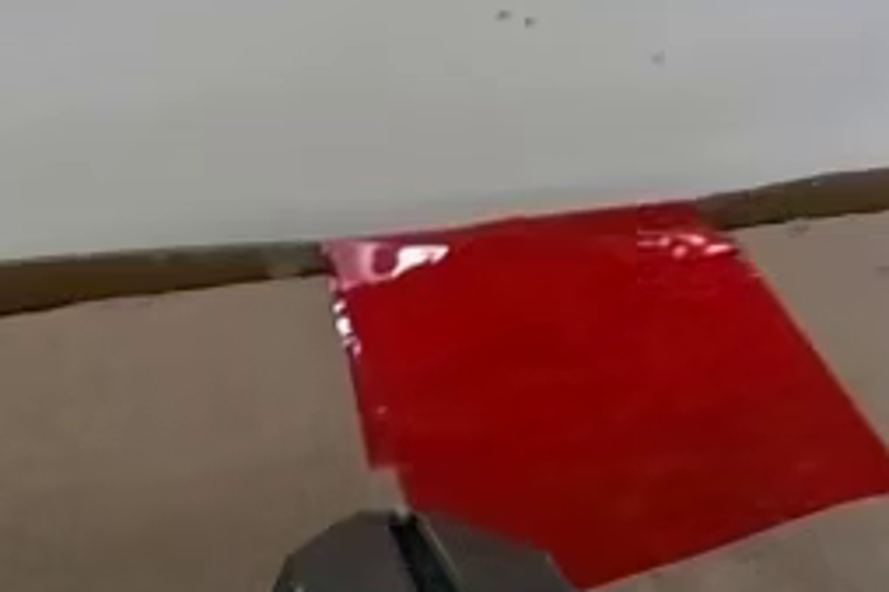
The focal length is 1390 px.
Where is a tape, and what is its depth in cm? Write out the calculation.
Pixel: (600, 383)
Edge pixels: (362, 430), (827, 365)
Span in the image = √((827 − 362)² + (430 − 365)²) = 470 px
Real span ≈ 4.6 cm
Depth = focal length × real span ÷ span in the image = 1390 × 4.6 ÷ 470 = 13.6 cm
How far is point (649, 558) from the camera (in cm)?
11.4
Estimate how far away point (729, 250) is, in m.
0.143
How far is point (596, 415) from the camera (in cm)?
12.6
